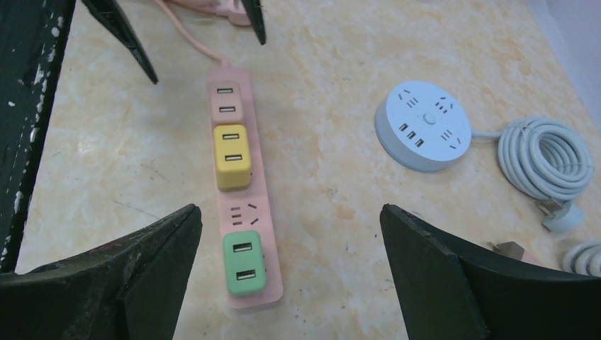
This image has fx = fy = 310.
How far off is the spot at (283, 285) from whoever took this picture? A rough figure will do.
Roughly 11 in
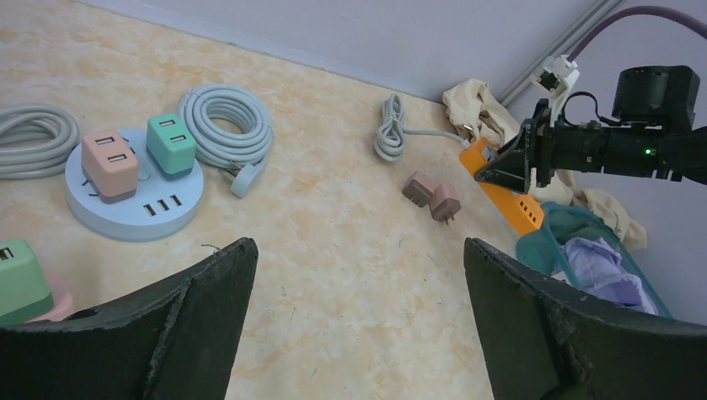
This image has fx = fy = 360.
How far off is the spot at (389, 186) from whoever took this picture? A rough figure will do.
Roughly 22 in
